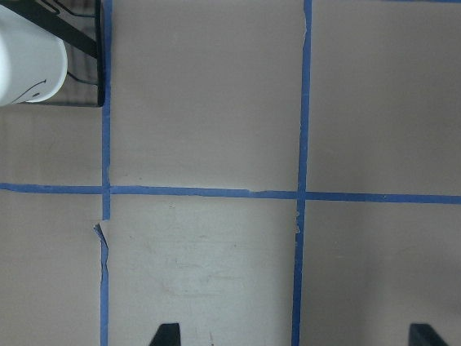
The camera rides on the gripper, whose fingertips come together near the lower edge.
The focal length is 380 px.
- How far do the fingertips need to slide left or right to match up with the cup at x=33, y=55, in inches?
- 8.7 in to the left.
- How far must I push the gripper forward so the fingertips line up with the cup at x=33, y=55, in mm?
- About 196 mm.
